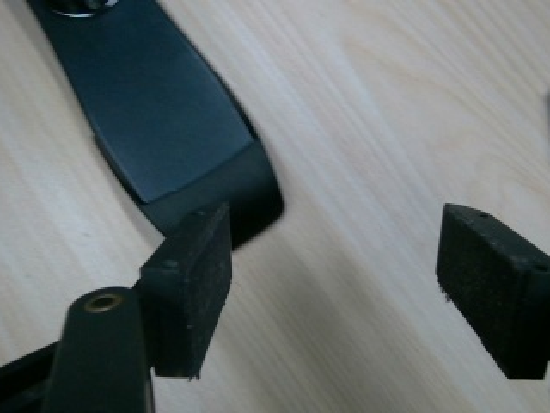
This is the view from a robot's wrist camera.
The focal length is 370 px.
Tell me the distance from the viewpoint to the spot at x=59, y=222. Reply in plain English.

Measured from the camera, the spot at x=59, y=222 is 13.8 centimetres away.

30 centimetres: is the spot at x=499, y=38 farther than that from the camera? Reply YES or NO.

NO.

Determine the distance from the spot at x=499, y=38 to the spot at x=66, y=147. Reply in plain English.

The distance from the spot at x=499, y=38 to the spot at x=66, y=147 is 18.9 centimetres.

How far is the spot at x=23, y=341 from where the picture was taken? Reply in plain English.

The spot at x=23, y=341 sits 12.9 centimetres from the camera.

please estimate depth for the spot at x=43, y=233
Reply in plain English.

In camera coordinates, the spot at x=43, y=233 has a depth of 13.7 centimetres.

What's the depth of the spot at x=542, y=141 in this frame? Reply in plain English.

Measured from the camera, the spot at x=542, y=141 is 15.1 centimetres away.

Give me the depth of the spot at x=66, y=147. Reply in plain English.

In camera coordinates, the spot at x=66, y=147 has a depth of 14.5 centimetres.

